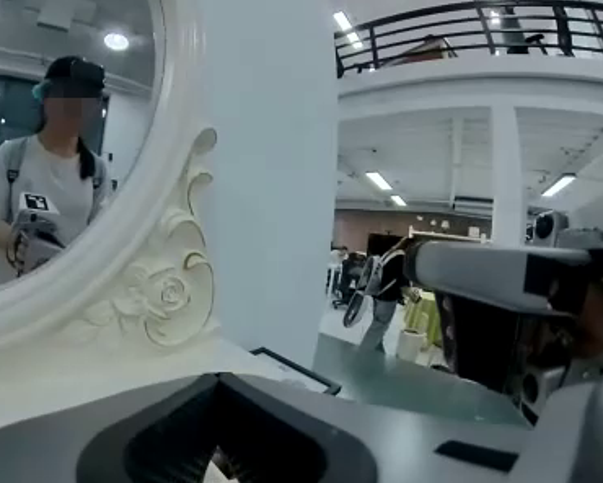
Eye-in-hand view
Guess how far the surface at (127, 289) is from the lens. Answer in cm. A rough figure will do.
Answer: Roughly 23cm from the viewpoint.
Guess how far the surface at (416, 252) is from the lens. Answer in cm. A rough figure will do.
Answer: Roughly 14cm from the viewpoint.
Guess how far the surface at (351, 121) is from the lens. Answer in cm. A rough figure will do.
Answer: Roughly 271cm from the viewpoint.
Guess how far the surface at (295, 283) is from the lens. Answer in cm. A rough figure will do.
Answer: Roughly 67cm from the viewpoint.
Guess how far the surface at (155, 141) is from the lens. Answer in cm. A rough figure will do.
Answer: Roughly 25cm from the viewpoint.
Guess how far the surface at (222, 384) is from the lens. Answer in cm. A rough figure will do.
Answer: Roughly 9cm from the viewpoint.
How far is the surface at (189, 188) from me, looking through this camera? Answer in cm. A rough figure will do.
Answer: The surface at (189, 188) sits about 29cm away.
